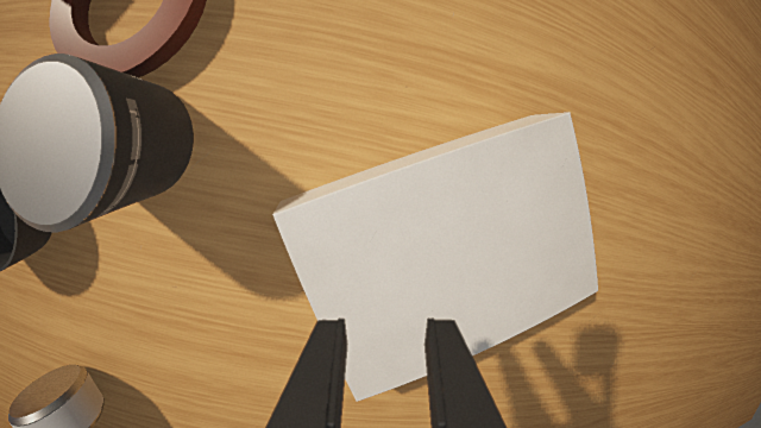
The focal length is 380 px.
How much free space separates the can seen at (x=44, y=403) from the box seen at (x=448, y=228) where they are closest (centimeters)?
19.2 centimetres

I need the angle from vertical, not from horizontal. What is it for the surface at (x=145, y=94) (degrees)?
0 deg

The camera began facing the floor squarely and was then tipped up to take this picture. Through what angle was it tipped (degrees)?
15 deg

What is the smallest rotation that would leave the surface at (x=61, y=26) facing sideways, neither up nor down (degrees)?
90 deg

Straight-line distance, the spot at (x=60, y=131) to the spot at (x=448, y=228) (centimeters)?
19.5 centimetres

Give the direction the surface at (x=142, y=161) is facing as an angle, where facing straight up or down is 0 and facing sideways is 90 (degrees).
90 deg

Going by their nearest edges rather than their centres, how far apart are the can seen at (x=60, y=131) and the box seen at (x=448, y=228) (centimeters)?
6.5 centimetres

